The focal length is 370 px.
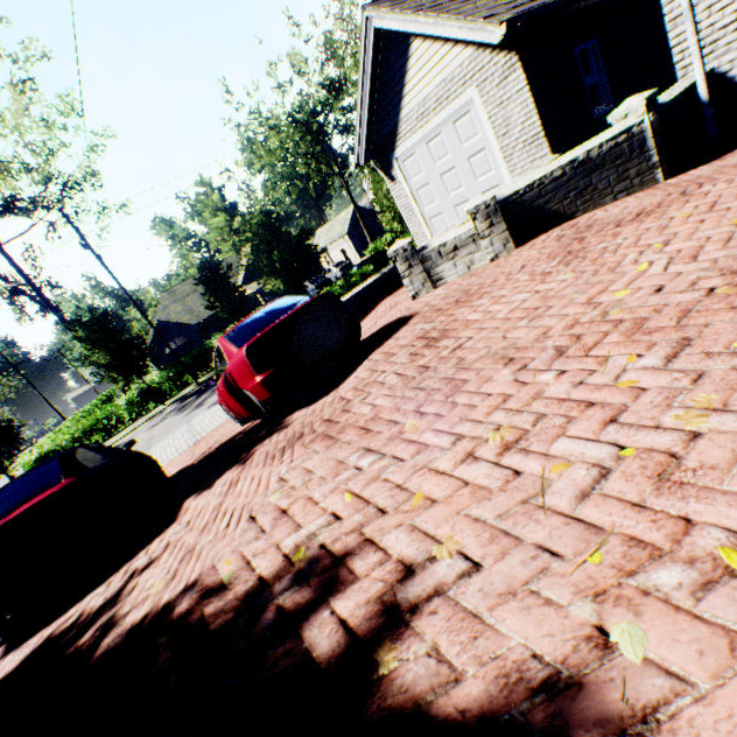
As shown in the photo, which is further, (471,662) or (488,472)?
(488,472)

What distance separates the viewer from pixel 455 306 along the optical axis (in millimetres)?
4897

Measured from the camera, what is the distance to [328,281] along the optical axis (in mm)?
30748

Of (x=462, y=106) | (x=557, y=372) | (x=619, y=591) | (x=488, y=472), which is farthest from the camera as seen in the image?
(x=462, y=106)

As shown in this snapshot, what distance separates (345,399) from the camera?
4.12 metres

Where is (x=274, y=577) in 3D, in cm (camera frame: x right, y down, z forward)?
(-57, 126, 224)

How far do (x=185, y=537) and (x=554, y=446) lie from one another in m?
3.55

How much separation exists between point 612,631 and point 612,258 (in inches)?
134

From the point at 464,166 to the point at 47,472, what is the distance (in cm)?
1081

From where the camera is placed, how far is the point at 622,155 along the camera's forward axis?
511 centimetres

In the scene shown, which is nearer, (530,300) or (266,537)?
(266,537)

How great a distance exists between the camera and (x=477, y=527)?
5.88 ft

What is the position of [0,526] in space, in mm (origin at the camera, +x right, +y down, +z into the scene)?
(-4059, 1744, 4099)

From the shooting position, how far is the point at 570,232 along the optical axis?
4900 millimetres

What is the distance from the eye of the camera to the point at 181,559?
327cm

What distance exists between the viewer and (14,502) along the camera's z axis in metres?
4.60

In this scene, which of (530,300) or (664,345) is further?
(530,300)

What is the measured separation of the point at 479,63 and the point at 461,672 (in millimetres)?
10508

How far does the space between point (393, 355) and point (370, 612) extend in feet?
10.3

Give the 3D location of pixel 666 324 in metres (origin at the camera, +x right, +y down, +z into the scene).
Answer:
(1.85, -0.27, 2.33)

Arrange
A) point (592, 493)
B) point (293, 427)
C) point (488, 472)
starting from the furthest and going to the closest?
point (293, 427), point (488, 472), point (592, 493)

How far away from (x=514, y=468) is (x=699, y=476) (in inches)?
29.3

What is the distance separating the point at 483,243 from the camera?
5640 mm
